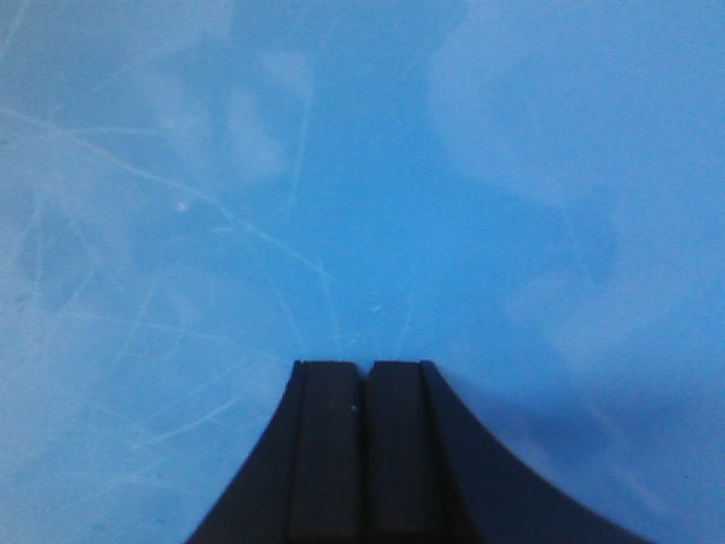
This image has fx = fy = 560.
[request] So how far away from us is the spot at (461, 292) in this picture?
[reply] approx. 0.111 m
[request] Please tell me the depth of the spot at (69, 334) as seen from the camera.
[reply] approx. 0.117 m
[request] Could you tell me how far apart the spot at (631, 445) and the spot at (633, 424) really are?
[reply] approx. 0.005 m
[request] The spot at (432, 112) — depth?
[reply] approx. 0.103 m
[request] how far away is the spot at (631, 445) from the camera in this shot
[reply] approx. 0.116 m
